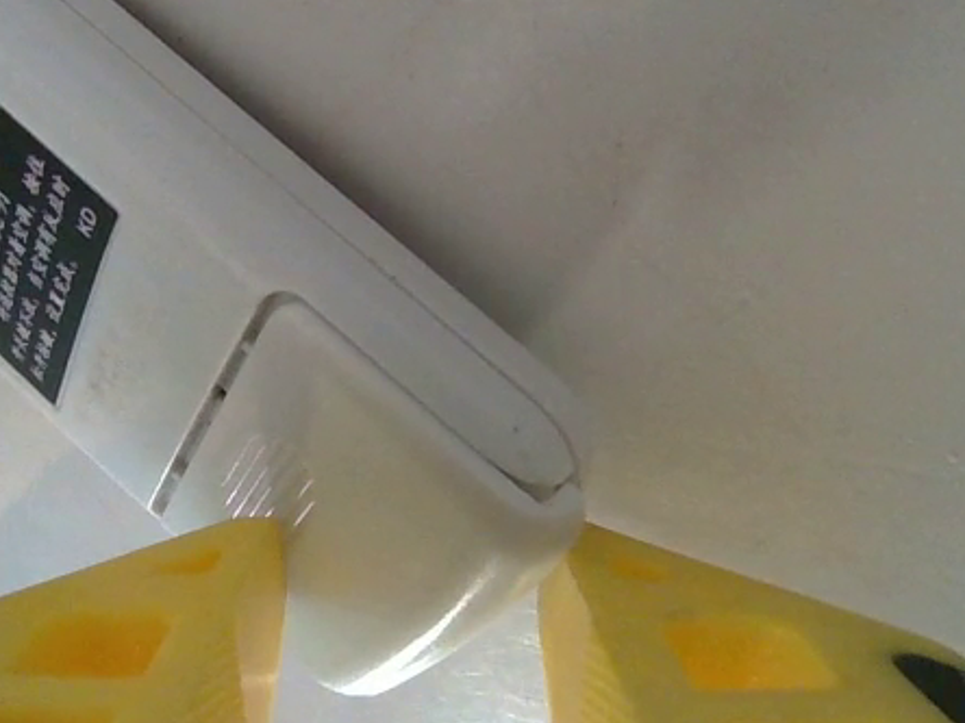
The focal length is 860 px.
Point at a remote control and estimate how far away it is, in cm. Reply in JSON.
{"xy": [207, 233], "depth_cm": 8.1}
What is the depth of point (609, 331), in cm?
8.5
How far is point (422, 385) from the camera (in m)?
0.078
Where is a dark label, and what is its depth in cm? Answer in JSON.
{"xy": [33, 255], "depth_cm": 9.2}
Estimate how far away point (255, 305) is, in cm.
8.1
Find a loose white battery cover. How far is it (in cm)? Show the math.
Position in the image: (405, 537)
Edge pixels: (210, 427), (493, 613)
Size in the image = √((493 − 210)² + (613 − 427)²) = 339 px
Physical size ≈ 3.4 cm
Distance from the camera = focal length × physical size ÷ size in the image = 860 × 3.4 ÷ 339 = 8.6 cm
